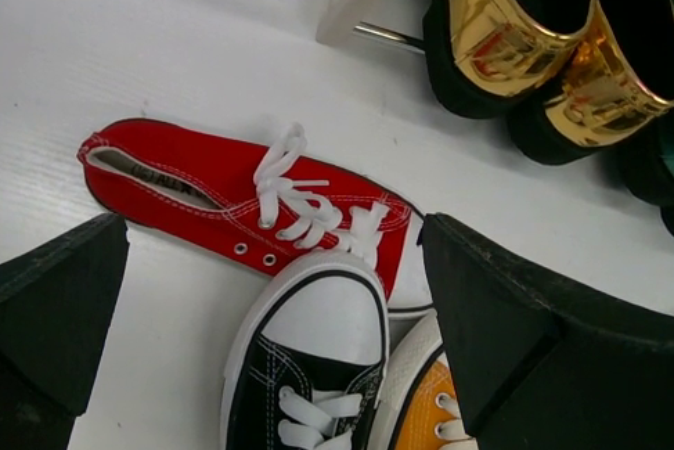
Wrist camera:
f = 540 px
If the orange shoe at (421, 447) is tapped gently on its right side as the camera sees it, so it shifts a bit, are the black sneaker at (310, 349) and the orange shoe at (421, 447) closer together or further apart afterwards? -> closer together
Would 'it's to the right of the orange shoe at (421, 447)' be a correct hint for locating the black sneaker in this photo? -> no
